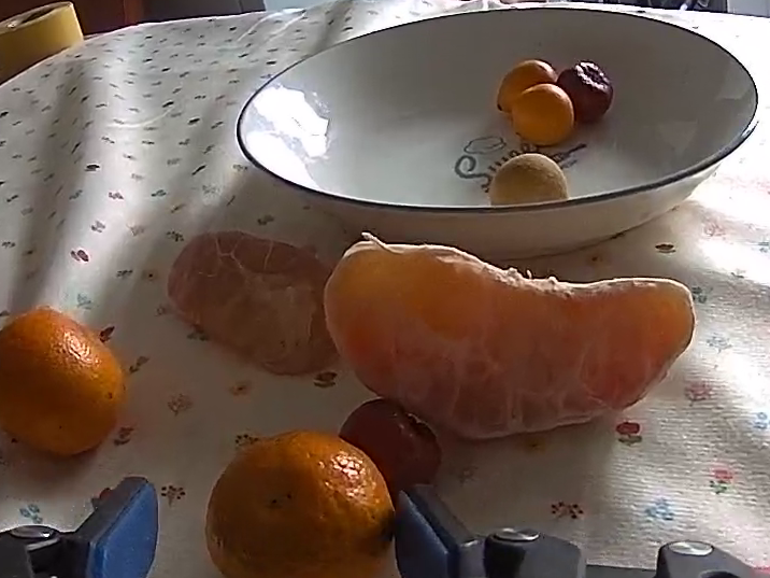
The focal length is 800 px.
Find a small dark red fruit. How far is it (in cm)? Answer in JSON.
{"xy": [402, 447], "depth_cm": 18.5}
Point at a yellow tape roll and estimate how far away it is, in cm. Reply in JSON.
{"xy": [26, 39], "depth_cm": 61.1}
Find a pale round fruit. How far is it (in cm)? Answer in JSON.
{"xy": [528, 179], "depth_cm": 25.5}
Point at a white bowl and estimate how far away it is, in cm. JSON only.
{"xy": [390, 130], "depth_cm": 35.3}
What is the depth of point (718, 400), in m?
0.189
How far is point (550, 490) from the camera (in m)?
0.182
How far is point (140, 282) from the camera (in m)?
0.304
